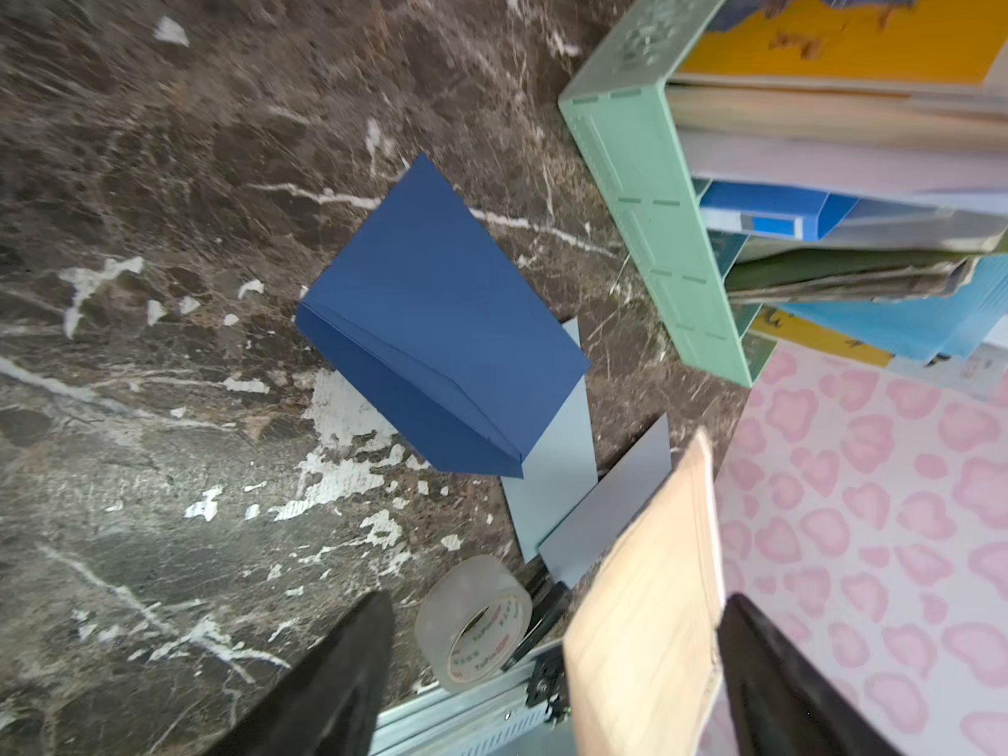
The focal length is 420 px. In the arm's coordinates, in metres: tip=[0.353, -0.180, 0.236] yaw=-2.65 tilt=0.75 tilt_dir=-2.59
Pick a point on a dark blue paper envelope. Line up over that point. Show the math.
Dark blue paper envelope: pixel (436, 314)
Going straight down, the gripper lands at: (292, 346)
Error right in the image ≈ 0.087 m
Error up in the image ≈ 0.002 m
Image right, in the arm's axes = (cos(yaw), sin(yaw)) = (cos(-2.65), sin(-2.65)) = (-0.882, -0.472)
Image up, in the arm's axes = (-sin(yaw), cos(yaw)) = (0.472, -0.882)
Move = error right × image right + error up × image up = 0.087 × (-0.882, -0.472) + 0.002 × (0.472, -0.882) = (-0.076, -0.043) m
Target = tip + move = (0.353, -0.180) + (-0.076, -0.043) = (0.277, -0.223) m
Distance to move = √((-0.076)² + (-0.043)²) = 0.087 m
Lined up already (within 0.02 m)? 0.087 ≥ 0.02, so no
